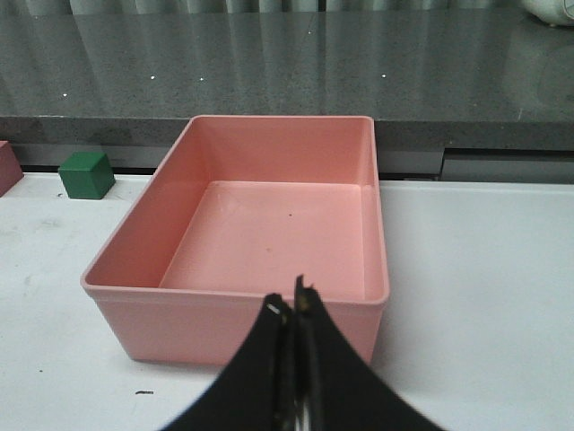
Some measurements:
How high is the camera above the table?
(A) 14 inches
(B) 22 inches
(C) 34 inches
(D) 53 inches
A
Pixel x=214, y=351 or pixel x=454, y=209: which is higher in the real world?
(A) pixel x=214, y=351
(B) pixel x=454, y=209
A
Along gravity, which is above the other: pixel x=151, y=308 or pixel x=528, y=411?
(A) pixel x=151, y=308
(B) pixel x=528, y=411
A
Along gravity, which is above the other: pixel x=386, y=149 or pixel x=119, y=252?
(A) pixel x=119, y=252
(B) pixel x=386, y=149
A
